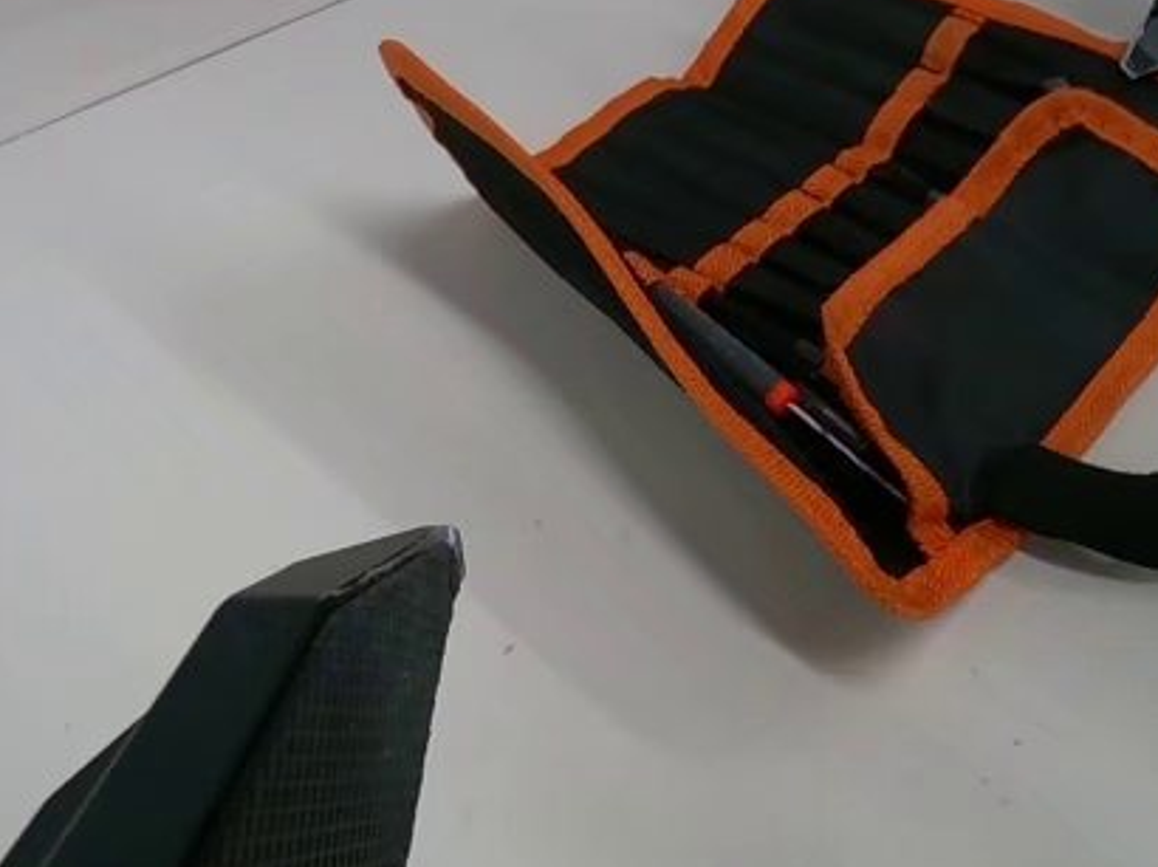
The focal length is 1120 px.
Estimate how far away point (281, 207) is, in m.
0.280
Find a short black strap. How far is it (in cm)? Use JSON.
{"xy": [1142, 521], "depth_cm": 21.8}
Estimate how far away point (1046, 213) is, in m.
0.274
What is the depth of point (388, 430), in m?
0.231
